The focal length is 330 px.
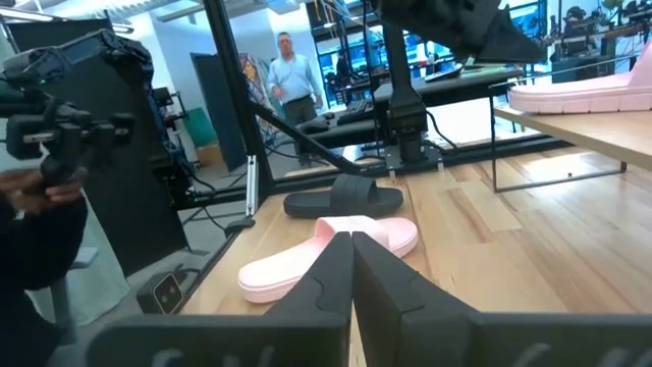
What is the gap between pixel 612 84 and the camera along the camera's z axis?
39.9 cm

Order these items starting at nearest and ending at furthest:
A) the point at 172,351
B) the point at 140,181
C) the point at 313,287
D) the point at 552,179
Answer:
the point at 172,351
the point at 313,287
the point at 552,179
the point at 140,181

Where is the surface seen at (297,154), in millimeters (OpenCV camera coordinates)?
(-68, -84, 916)

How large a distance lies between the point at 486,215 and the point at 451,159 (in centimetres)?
26.0

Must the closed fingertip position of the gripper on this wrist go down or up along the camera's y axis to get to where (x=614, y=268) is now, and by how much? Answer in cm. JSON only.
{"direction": "down", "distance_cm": 6.9}

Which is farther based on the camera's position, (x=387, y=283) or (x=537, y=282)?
(x=537, y=282)

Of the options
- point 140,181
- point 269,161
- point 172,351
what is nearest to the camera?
point 172,351

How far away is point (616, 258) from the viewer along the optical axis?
0.35 m

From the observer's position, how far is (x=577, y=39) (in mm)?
3439

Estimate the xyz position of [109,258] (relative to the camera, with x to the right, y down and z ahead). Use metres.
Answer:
(-1.339, 0.463, 2.050)

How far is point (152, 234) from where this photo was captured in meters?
2.32

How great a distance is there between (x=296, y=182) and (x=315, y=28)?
12.644 feet

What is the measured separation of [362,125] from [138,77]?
65.0cm

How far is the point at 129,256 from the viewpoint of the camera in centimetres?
220.5

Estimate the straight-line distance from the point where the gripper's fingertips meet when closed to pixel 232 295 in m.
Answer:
0.39

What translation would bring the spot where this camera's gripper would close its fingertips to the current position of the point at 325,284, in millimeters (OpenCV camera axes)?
(-10, 2, -41)

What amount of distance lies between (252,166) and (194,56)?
13.620 feet

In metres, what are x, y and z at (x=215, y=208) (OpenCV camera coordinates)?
(-0.270, 0.060, 0.830)

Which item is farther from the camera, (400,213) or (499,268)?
(400,213)

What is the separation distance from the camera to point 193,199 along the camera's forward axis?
874 millimetres

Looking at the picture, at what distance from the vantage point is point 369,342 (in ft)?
0.26

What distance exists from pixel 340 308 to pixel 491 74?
3.531ft

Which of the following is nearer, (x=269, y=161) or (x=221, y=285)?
(x=221, y=285)

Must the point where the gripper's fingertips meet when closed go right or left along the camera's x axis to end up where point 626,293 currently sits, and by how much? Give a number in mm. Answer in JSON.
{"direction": "right", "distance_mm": 277}

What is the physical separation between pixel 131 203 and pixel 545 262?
2405mm

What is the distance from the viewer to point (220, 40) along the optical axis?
0.70 m

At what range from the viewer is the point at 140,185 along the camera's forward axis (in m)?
2.25
